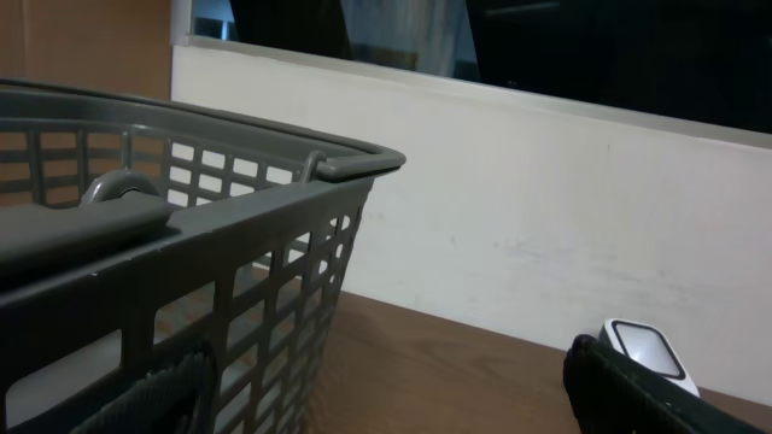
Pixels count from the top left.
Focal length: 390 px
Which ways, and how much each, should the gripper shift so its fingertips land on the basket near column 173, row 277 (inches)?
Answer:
About 2 inches to the left, 1 inch up and 0 inches forward.
